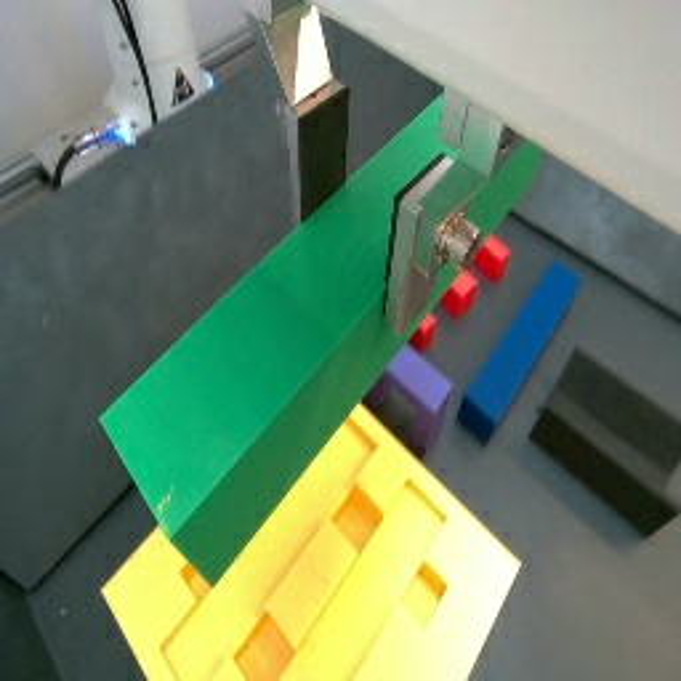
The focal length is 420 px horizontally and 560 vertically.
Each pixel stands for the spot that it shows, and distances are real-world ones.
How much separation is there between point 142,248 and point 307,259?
32.2cm

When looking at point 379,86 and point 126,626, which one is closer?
point 126,626

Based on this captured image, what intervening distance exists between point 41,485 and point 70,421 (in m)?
0.047

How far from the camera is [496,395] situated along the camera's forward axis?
415 mm

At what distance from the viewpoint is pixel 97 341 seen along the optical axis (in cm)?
39.2

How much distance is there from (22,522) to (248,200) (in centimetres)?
31.9

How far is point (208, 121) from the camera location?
17.71 inches

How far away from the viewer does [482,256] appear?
533 mm

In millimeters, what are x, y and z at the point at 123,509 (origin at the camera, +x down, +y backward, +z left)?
(121, -403, 203)

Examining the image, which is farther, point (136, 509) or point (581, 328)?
point (581, 328)

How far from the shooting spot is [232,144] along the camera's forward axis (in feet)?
1.527

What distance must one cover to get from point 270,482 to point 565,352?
454 millimetres

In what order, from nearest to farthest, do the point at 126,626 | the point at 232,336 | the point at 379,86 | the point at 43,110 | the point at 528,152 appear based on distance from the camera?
the point at 232,336 → the point at 528,152 → the point at 126,626 → the point at 379,86 → the point at 43,110

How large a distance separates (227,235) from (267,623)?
11.70 inches

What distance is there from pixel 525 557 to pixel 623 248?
0.340 meters

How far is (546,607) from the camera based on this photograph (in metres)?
0.356

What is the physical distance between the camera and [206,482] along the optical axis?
0.113 m

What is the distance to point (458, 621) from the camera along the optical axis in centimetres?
30.5

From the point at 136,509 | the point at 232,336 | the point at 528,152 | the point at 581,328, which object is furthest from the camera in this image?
the point at 581,328

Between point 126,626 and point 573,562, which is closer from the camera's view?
point 126,626

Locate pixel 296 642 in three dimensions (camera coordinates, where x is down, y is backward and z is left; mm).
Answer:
(162, -300, 26)

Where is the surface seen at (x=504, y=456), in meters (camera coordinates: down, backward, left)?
(0.086, -0.424, -0.175)

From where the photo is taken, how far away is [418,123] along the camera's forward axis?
0.190m
